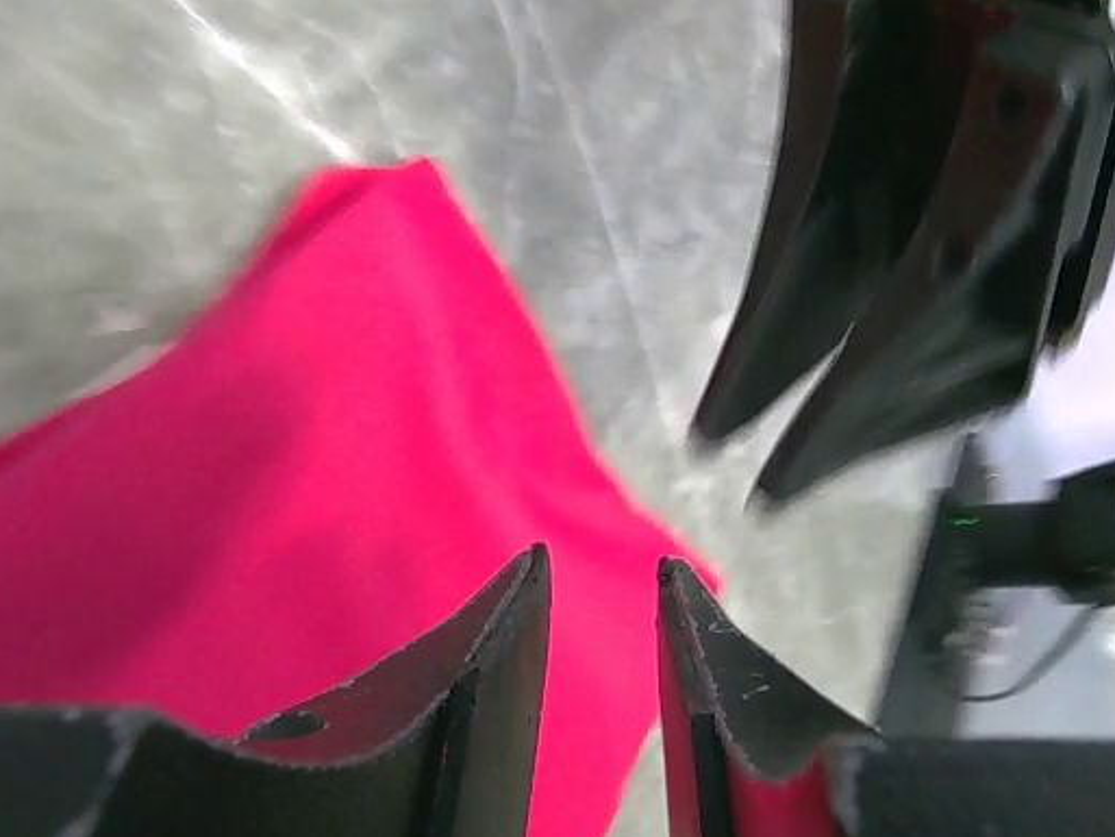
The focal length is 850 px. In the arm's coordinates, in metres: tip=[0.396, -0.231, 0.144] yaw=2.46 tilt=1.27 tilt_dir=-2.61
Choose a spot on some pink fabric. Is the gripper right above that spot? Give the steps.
Pink fabric: pixel (240, 522)
Spot straight below the gripper: (299, 600)
Gap right in the picture ≈ -0.017 m
Gap up in the picture ≈ 0.017 m
Picture right, in the arm's axes = (cos(yaw), sin(yaw)) = (cos(2.46), sin(2.46)) = (-0.777, 0.630)
Picture up, in the arm's axes = (-sin(yaw), cos(yaw)) = (-0.630, -0.777)
Move = gap right × picture right + gap up × picture up = -0.017 × (-0.777, 0.630) + 0.017 × (-0.630, -0.777) = (0.002, -0.024) m
Target = tip + move = (0.396, -0.231) + (0.002, -0.024) = (0.398, -0.255) m
Length of the move = √(0.002² + (-0.024)²) = 0.024 m
Lined up (within 0.02 m)? 0.024 ≥ 0.02, so no
